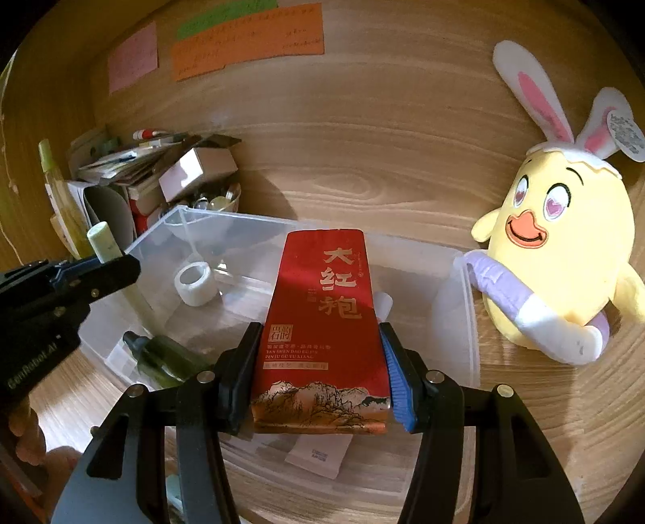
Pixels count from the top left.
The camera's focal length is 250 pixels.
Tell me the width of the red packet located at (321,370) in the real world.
Probably around 5 cm.
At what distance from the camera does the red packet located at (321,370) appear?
Somewhere near 9 cm.
